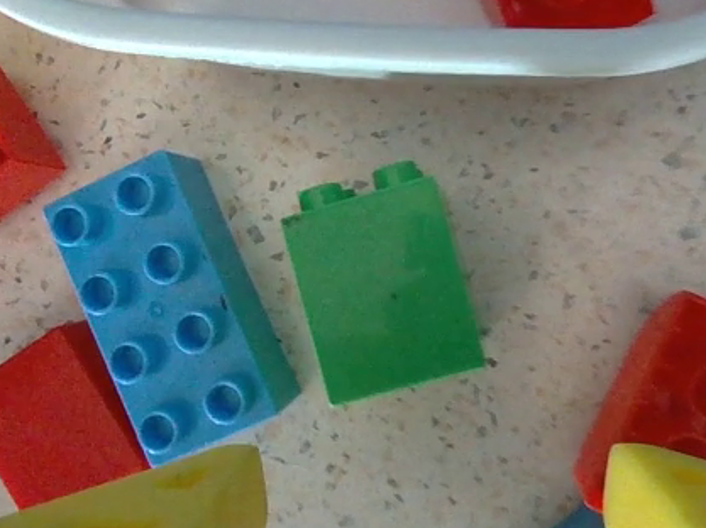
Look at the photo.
From where this photo was taken, how far away is the blue brick at (x=168, y=302)? Give it in cm. Round it.
14
Measure the width of the green brick at (x=385, y=285) from the image. Give it in cm. Round it.
3
Looking at this photo, what's the depth of the green brick at (x=385, y=285)? Give it in cm. Round it.
13
